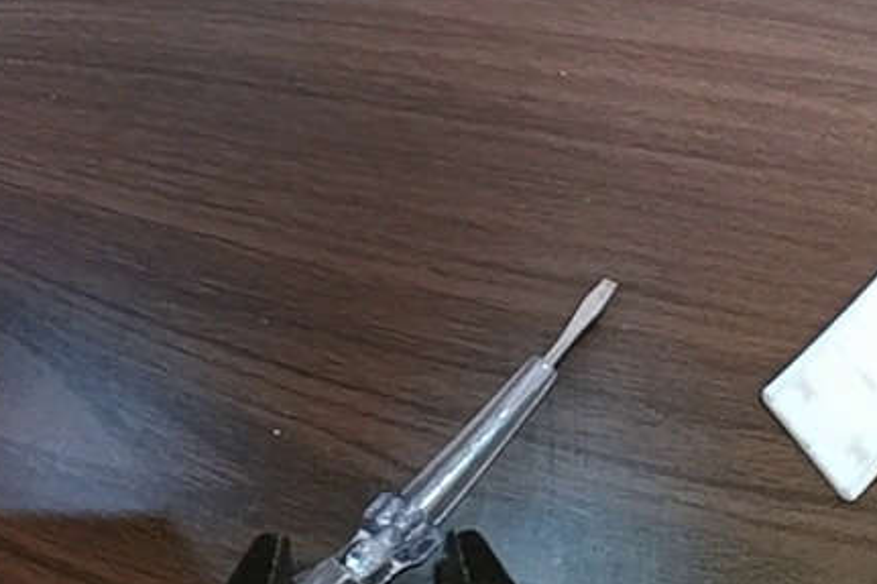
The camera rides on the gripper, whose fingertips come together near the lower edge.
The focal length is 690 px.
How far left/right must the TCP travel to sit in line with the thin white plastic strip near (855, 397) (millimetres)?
Right by 98 millimetres.

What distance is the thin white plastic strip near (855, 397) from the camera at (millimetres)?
109 millimetres.

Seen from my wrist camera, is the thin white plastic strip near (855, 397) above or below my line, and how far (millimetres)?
Up by 6 millimetres.

